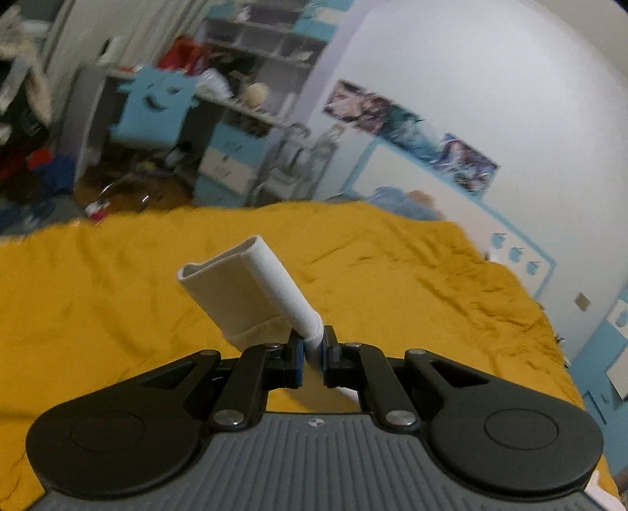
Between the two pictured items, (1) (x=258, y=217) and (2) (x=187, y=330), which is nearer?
(2) (x=187, y=330)

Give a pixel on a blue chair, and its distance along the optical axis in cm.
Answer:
(152, 106), 117.2 cm

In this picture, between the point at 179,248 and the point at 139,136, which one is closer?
the point at 179,248

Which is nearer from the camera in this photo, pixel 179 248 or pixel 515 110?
pixel 179 248

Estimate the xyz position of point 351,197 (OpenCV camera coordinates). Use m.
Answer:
(0.251, -0.409, 1.913)

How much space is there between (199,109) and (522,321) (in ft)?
7.71

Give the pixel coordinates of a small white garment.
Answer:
[251, 291]

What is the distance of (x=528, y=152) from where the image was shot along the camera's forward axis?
1.48m

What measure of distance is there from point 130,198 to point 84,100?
71.0 cm

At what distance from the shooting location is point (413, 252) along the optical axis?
121.6 cm

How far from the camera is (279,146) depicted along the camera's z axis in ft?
5.34

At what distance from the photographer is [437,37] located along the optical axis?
4.787 feet

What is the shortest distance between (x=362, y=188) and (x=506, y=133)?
3.572ft

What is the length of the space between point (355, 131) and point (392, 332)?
1.62m

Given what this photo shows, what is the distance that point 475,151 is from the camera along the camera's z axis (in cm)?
162.1

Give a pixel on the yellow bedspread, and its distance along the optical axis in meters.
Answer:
[97, 283], 0.259 meters

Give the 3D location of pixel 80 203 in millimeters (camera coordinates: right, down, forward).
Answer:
(-1240, -301, 1184)

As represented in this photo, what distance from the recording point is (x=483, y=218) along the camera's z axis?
1.67 meters

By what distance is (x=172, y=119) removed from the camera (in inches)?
50.77

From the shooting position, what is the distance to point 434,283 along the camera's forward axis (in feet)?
3.51
